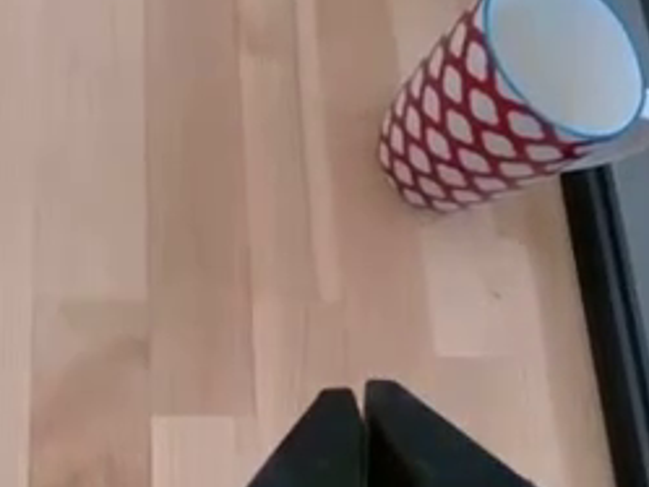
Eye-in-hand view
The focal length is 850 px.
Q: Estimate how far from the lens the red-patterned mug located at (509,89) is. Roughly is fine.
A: 0.34 m
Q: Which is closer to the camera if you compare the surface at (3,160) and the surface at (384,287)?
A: the surface at (3,160)
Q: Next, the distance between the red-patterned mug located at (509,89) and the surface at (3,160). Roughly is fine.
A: 0.20 m
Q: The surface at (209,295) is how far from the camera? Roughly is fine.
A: 0.36 m
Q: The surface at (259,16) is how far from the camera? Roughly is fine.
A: 0.43 m
